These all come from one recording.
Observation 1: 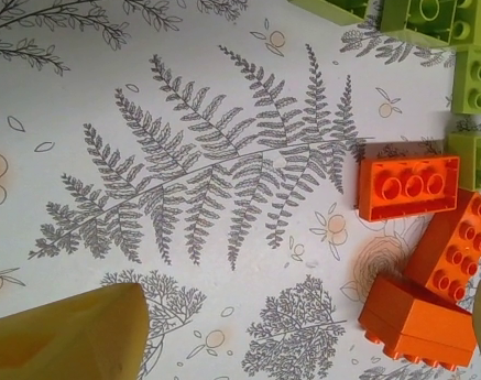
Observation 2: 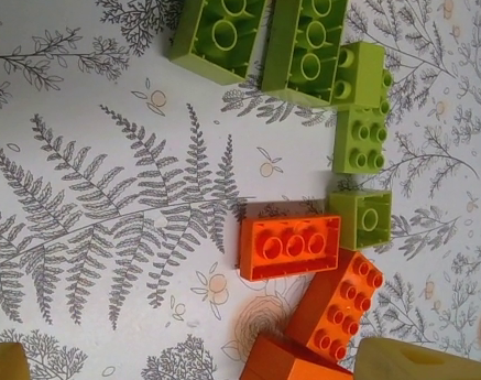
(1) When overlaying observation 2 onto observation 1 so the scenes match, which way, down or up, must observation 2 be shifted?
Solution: up
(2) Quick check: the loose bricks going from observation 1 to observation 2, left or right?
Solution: left
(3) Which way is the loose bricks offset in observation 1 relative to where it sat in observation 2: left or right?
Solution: right
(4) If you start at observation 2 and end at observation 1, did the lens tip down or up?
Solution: down
